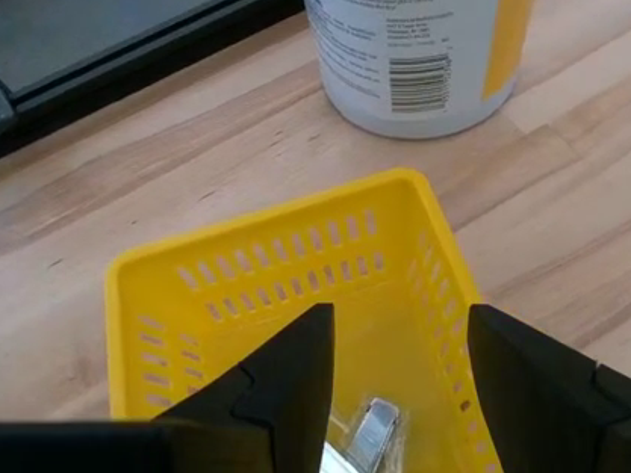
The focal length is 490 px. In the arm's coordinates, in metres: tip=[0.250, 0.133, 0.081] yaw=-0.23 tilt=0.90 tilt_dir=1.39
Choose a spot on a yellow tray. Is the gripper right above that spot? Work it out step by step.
Yellow tray: at (353, 248)
Going straight down, the gripper lands at: (402, 413)
Error right in the image ≈ -0.016 m
Error up in the image ≈ 0.057 m
Image right, in the arm's axes = (cos(yaw), sin(yaw)) = (cos(-0.23), sin(-0.23)) = (0.974, -0.228)
Image up, in the arm's axes = (-sin(yaw), cos(yaw)) = (0.228, 0.974)
Move = error right × image right + error up × image up = -0.016 × (0.974, -0.228) + 0.057 × (0.228, 0.974) = (-0.003, 0.059) m
Goal = tip + move = (0.250, 0.133) + (-0.003, 0.059) = (0.247, 0.192) m
Length of the move = √((-0.003)² + 0.059²) = 0.059 m
Lined up (within 0.02 m)? 0.059 ≥ 0.02, so no
